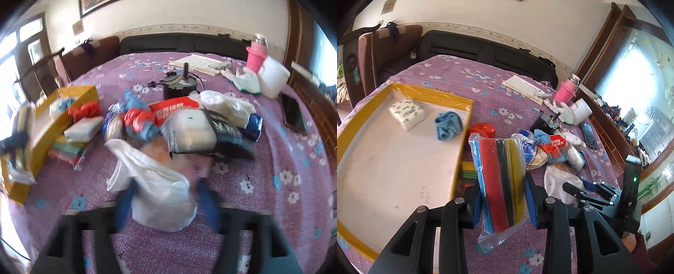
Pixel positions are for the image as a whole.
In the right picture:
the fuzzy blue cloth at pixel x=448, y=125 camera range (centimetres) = 20.7
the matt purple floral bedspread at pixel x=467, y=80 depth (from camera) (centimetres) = 42.8
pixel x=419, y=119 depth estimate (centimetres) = 21.0
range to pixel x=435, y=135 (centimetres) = 21.8
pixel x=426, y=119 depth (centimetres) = 23.2
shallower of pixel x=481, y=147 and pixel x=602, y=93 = pixel x=481, y=147
